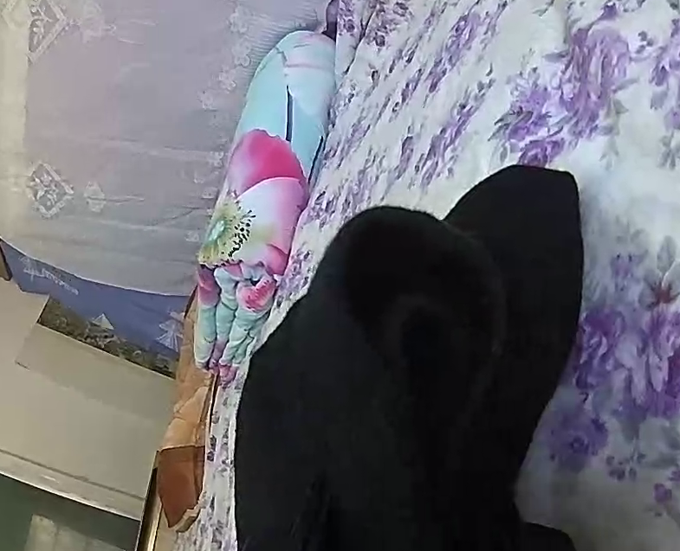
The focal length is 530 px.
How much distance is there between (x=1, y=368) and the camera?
1.75 meters

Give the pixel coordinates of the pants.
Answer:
(408, 385)

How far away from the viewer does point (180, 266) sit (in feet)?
4.41

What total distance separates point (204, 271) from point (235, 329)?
0.448ft

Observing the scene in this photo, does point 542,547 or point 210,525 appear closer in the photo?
point 542,547

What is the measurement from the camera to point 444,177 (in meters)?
0.22

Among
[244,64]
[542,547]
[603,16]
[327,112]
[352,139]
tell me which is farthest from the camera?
[244,64]

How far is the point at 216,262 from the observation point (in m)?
0.59

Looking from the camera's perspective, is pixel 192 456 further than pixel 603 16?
Yes

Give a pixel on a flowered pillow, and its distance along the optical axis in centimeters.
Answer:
(260, 195), 61.0 centimeters

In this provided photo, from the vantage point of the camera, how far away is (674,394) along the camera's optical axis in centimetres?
7.6

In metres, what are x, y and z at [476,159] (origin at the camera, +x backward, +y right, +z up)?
(-0.195, 0.051, 0.045)

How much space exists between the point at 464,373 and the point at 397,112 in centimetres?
32.1

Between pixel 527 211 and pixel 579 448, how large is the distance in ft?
0.19

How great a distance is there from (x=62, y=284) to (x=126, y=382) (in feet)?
1.54

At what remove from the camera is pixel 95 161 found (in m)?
1.05

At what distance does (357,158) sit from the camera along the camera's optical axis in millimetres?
486

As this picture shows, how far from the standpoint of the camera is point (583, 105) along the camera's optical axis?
13.7 centimetres

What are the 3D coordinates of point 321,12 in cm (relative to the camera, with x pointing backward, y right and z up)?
(-75.1, -3.9, 40.8)
